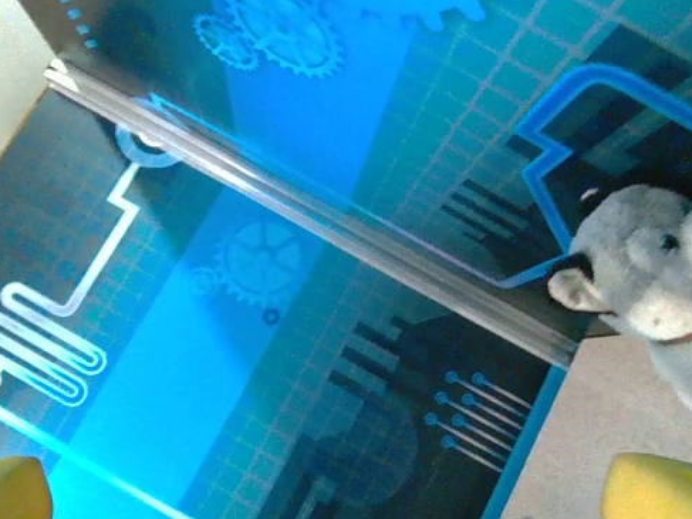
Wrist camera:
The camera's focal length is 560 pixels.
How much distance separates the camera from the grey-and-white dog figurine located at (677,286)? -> Looks like 37.8 cm.
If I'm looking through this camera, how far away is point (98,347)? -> Close to 82.9 cm.
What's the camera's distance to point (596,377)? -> The camera is 74.3 cm from point (596,377).
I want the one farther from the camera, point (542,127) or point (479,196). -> The farther one is point (479,196).
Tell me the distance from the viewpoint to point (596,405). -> The camera is 70.3 cm from point (596,405).
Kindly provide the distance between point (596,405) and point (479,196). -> Straight line: 31.7 cm.
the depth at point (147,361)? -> Estimated at 83.3 cm.
